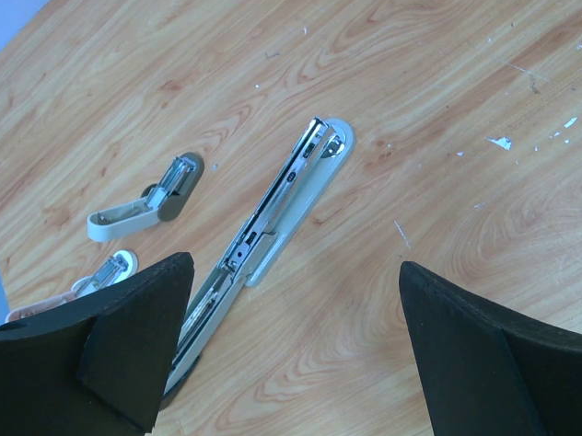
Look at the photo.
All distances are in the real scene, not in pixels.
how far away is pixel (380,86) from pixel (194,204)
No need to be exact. About 19 centimeters, straight-line.
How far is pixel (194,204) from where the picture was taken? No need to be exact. Around 33 centimeters.
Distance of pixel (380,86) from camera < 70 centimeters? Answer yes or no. yes
